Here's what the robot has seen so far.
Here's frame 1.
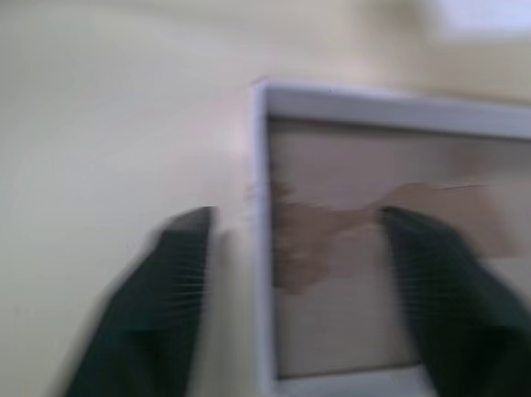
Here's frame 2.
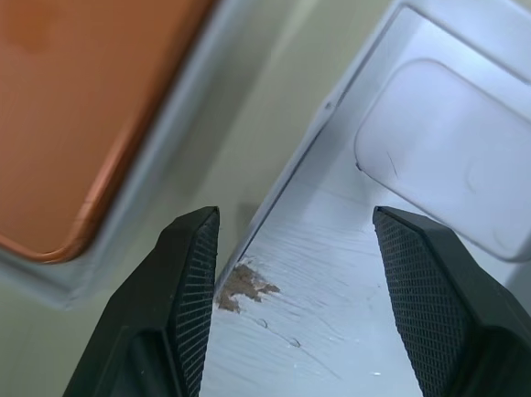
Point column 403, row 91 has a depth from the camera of 11 centimetres.
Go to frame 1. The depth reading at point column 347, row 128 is 13 centimetres.
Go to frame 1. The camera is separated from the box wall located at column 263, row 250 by 10 centimetres.
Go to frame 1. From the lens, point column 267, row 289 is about 10 centimetres away.
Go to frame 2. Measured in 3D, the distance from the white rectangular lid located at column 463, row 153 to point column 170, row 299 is 10 centimetres.
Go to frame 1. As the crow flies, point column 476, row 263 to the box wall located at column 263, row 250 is 5 centimetres.
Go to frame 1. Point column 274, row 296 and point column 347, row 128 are 7 centimetres apart.
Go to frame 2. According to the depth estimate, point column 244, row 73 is 12 centimetres from the camera.
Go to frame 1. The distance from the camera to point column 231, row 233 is 10 centimetres.
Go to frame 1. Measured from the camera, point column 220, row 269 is 10 centimetres away.
